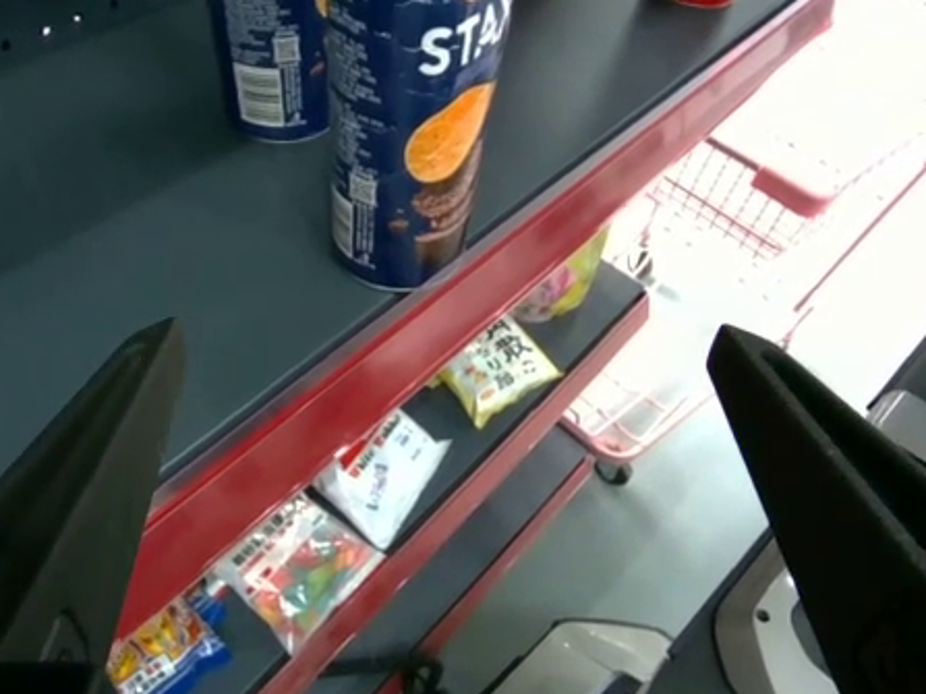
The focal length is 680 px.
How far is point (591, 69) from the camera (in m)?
0.443
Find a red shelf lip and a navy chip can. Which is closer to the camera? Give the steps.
Red shelf lip: pixel (270, 456), depth: about 28.7 cm
Navy chip can: pixel (413, 40), depth: about 23.0 cm
Compare the depths: 23.0 < 28.7
Answer: navy chip can
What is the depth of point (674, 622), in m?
1.225
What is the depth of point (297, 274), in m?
0.329
